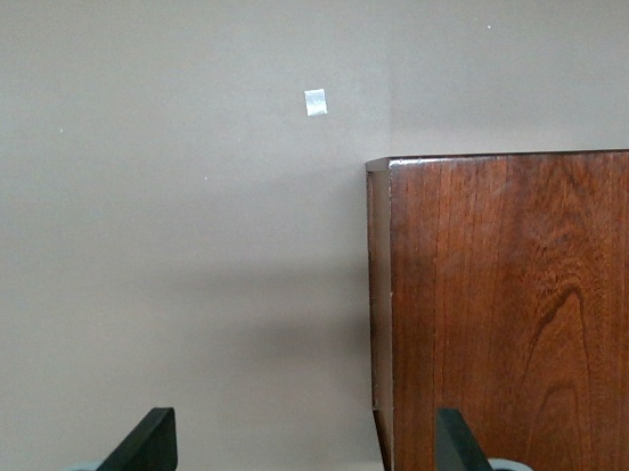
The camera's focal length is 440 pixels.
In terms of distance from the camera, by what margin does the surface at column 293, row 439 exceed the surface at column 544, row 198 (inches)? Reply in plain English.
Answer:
Roughly 10.0 inches.
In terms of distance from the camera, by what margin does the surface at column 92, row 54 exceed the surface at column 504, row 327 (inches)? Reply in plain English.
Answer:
Roughly 6.9 inches.
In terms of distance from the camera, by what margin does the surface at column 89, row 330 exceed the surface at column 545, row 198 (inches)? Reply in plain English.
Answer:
Roughly 9.3 inches.
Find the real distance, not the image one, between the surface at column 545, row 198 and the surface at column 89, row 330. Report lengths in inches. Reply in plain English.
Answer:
Approximately 22.1 inches.
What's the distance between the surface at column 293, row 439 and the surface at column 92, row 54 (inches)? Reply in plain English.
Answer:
About 22.0 inches.
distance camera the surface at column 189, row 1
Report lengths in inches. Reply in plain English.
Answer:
Its depth is about 21.1 inches.
